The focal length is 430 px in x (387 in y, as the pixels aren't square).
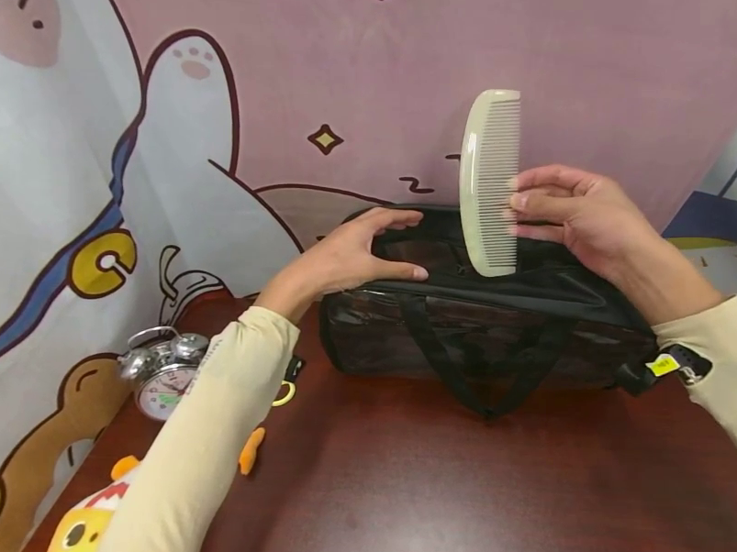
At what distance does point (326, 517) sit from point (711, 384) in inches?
16.18

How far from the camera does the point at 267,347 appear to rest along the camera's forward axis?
36.8 centimetres

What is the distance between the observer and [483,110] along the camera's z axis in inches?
15.75

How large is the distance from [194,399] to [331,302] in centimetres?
17.5

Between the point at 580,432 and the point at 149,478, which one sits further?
the point at 580,432

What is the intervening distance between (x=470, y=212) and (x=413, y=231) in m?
0.165

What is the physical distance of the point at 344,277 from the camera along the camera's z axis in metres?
0.407

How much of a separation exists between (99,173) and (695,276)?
59.8 cm

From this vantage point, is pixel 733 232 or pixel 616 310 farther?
pixel 733 232

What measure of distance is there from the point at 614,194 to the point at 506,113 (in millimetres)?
128

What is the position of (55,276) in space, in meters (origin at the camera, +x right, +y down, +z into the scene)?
(-0.336, 0.000, 0.486)

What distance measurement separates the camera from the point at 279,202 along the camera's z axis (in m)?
0.595

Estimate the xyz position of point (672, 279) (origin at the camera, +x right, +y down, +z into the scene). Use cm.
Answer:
(24.1, 0.3, 32.9)

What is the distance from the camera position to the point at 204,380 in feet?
1.179

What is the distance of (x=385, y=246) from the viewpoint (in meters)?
0.587

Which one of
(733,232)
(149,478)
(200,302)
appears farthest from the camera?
(200,302)

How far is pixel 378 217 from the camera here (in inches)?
18.16

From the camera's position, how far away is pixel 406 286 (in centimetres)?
42.6

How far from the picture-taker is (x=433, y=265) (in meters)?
0.575

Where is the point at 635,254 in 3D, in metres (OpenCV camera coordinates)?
(0.218, -0.020, 0.340)

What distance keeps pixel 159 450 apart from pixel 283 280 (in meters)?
0.180

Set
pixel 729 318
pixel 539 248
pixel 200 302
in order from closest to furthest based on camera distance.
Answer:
pixel 729 318 → pixel 539 248 → pixel 200 302

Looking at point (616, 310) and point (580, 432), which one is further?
point (580, 432)
